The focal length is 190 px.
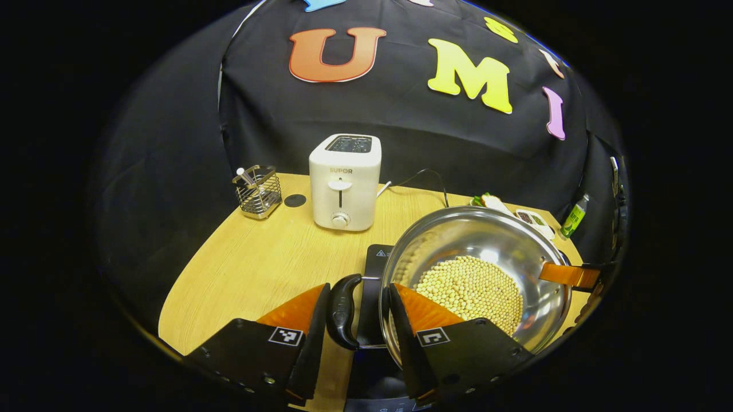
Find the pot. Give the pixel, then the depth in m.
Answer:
(475,274), 0.203 m

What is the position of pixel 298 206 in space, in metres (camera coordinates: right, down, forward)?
(-0.145, -0.004, 0.382)

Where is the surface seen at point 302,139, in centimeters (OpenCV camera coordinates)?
(-19.4, -24.1, 50.6)

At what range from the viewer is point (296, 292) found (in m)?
0.216

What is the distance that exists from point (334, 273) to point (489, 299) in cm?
22.3

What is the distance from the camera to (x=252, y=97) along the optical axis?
39.7 cm

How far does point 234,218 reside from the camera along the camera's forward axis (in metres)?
0.319

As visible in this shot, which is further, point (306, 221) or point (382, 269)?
point (306, 221)

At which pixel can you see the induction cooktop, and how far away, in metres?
(375, 263), 0.233 metres

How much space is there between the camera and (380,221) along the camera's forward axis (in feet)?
1.251

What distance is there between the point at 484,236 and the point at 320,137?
19.99 inches

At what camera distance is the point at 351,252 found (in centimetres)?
29.4

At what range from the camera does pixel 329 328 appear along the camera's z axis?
9.9cm

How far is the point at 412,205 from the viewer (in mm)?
449

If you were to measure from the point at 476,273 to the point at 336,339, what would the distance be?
0.675 feet

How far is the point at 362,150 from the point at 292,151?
13.12 inches

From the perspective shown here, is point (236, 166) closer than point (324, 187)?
No

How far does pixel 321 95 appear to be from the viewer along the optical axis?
42.7 cm

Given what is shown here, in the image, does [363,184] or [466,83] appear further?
[466,83]
